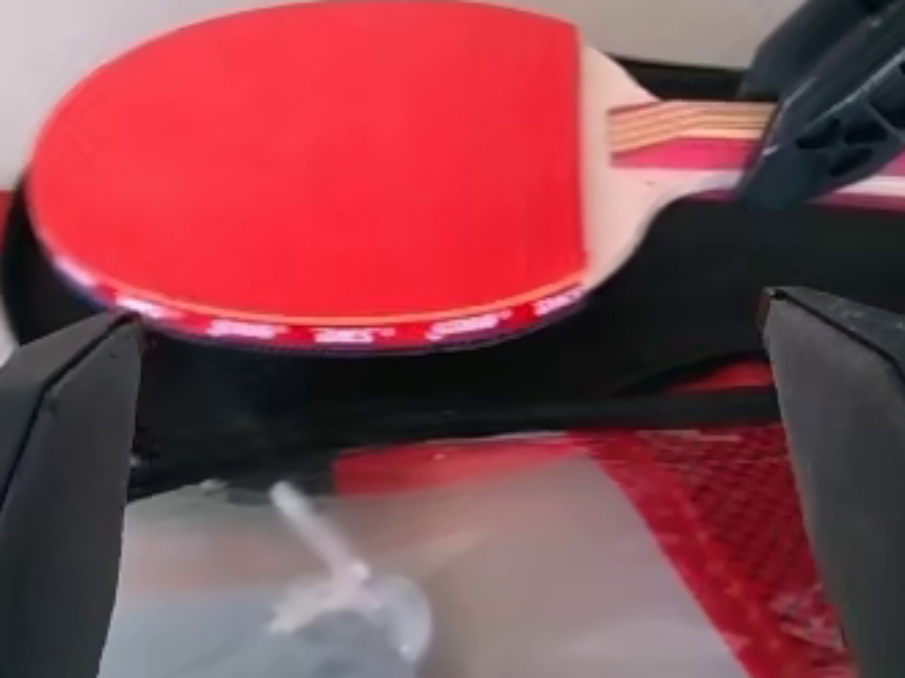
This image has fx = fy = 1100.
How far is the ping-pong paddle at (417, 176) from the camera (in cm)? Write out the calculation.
True size ~ 18.1 cm
Endpoints: (35, 159), (724, 190)
Apparent size = sqrt((724 - 35)**2 + (190 - 159)**2) = 690 px
Depth = focal length * true size / apparent size = 1100 * 18.1 / 690 = 28.9 cm
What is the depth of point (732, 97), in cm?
32.3
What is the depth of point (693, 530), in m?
0.222
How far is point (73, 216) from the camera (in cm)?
27.6
